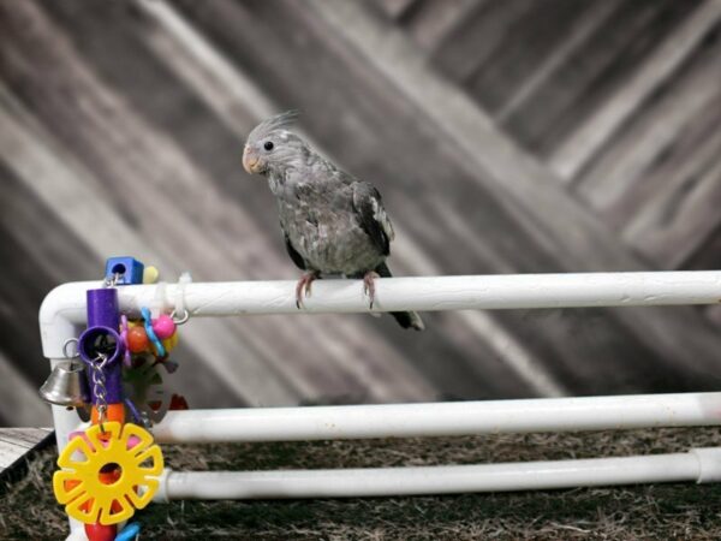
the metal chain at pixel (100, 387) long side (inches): 2.1
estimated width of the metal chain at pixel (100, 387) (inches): 0.3
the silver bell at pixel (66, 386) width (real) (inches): 1.3
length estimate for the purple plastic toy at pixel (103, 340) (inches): 3.0
